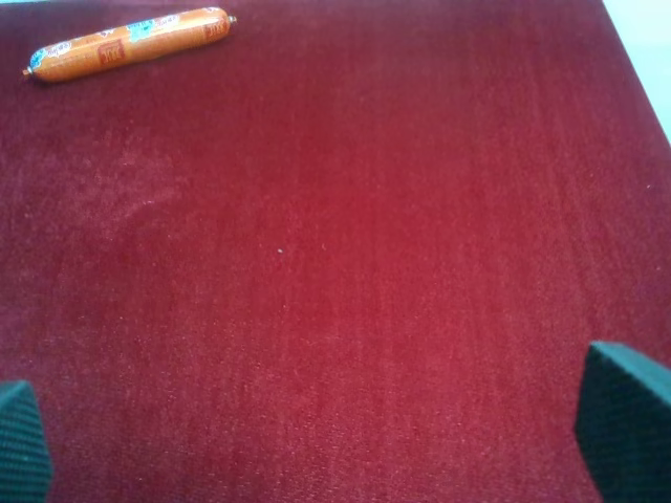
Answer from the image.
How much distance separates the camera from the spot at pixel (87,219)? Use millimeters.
Close to 459 millimeters.
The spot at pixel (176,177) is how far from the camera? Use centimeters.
It's 48.4 centimeters away.
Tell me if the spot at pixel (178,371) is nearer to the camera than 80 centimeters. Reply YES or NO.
YES
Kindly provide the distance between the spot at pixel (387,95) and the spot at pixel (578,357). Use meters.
Estimated: 0.266 meters.
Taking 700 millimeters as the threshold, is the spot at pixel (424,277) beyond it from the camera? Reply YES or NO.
NO
